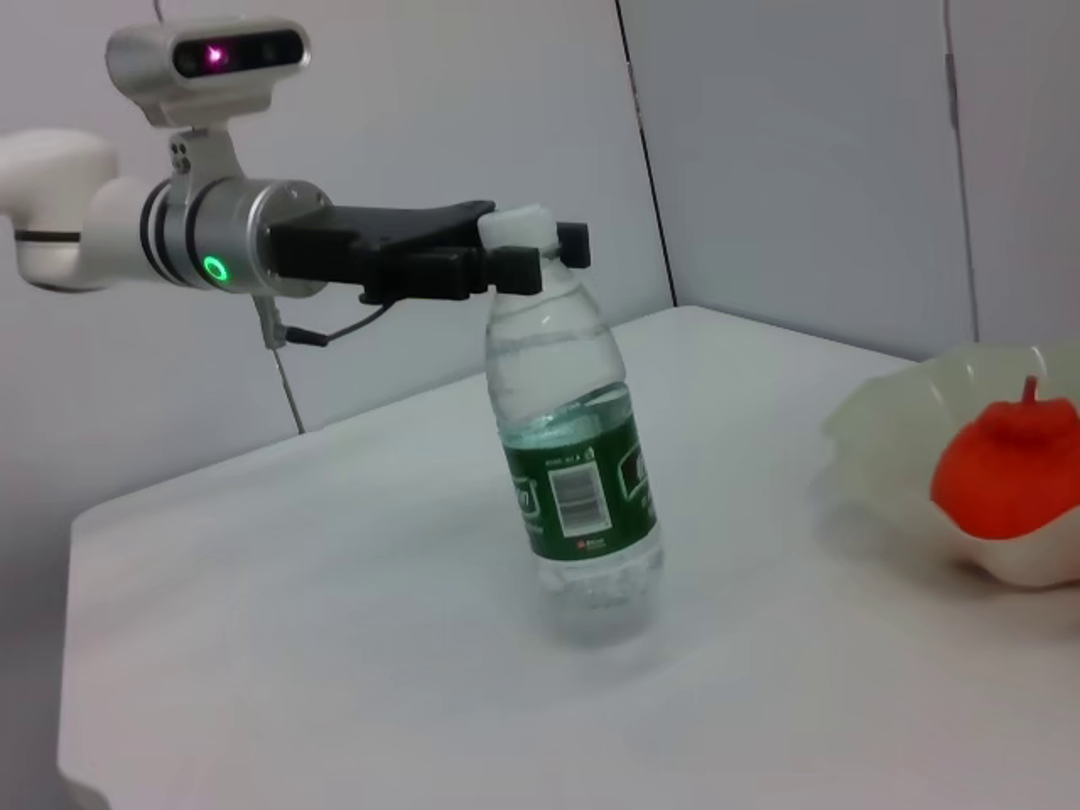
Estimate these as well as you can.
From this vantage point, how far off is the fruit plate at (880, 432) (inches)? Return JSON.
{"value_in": 22.1}
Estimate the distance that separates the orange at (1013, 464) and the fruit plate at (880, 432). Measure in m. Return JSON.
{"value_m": 0.100}
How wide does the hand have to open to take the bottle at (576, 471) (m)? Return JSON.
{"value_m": 0.060}
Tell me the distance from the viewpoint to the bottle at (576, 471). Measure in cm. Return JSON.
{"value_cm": 44.7}
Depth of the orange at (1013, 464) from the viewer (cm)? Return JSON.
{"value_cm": 46.7}
